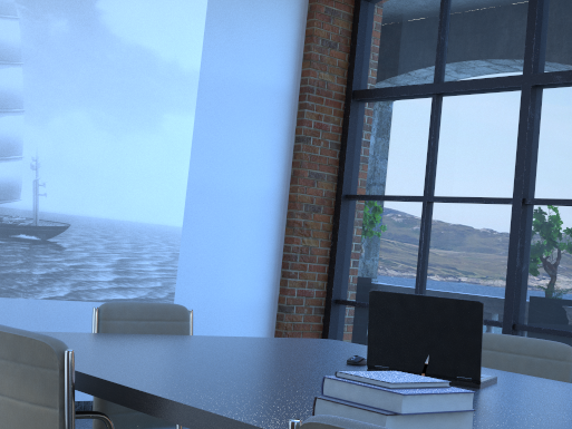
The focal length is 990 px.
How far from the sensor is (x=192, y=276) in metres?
7.21

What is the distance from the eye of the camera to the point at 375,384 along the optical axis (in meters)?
2.17

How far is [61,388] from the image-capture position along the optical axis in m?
2.47

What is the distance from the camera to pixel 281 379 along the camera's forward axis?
296 cm

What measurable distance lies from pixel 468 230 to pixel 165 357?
4.02 m

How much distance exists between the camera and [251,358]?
348 centimetres

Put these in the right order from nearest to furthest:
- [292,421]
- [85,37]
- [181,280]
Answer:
[292,421]
[85,37]
[181,280]

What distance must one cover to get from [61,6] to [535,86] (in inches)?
125

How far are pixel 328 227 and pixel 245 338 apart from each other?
3.66m

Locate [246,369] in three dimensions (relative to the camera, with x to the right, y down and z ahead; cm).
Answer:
(-12, 49, 314)

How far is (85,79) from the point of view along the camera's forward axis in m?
6.62

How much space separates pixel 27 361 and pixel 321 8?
567cm

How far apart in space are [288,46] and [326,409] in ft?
18.9

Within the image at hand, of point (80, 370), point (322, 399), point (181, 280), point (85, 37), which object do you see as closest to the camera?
point (322, 399)

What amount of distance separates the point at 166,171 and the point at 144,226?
427mm

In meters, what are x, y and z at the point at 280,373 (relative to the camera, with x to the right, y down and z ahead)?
(-0.02, 0.49, 3.10)

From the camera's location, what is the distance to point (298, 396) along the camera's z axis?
2.64 metres

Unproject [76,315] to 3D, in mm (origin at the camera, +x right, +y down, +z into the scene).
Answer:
(-1375, 664, 6647)

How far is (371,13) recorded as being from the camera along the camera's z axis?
312 inches

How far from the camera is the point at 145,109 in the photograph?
6.92 meters

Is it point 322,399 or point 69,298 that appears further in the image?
point 69,298

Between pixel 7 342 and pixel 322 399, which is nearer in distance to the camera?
pixel 322 399
